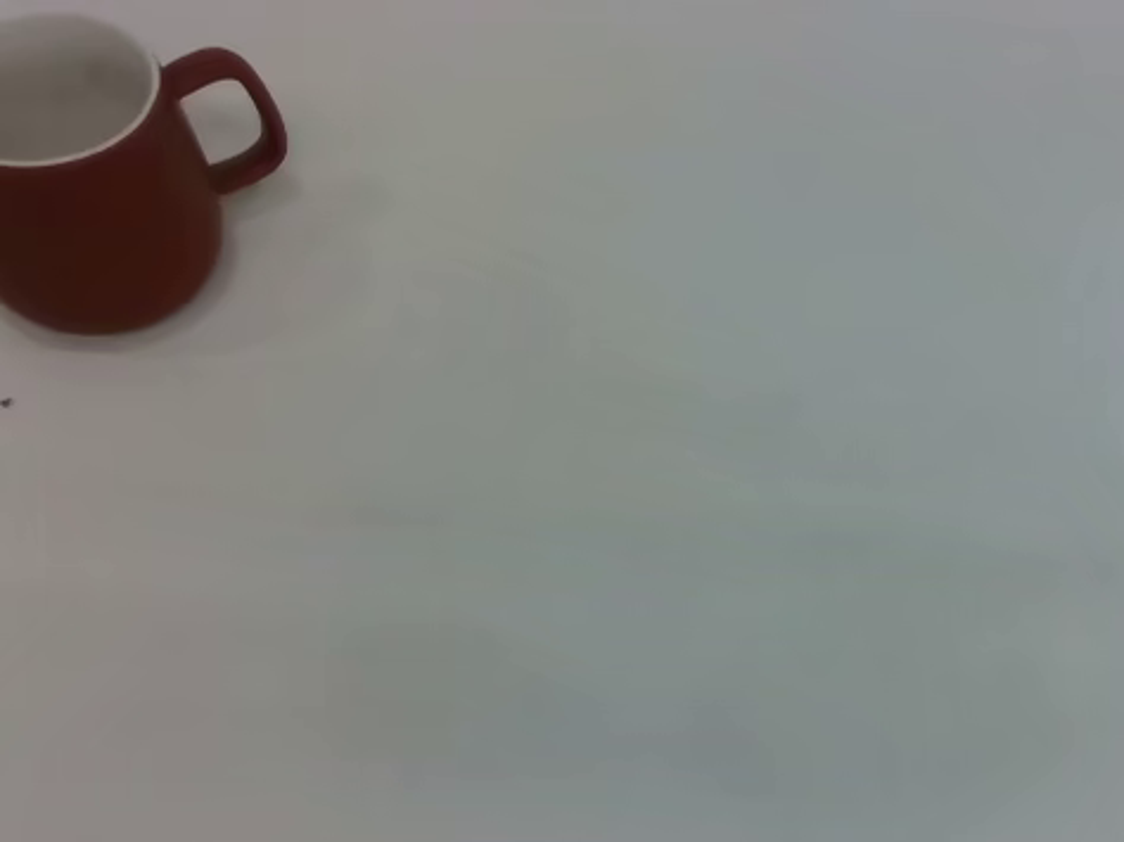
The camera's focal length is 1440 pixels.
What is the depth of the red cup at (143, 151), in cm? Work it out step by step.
Physical size ≈ 10.2 cm
Endpoints: (143, 48), (143, 326)
Apparent size = 326 - 48 = 278 px
Distance from the camera = focal length × physical size / apparent size = 1440 × 10.2 / 278 = 52.8 cm
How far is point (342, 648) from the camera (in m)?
0.506
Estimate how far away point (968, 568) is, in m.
0.543
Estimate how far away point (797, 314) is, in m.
0.598
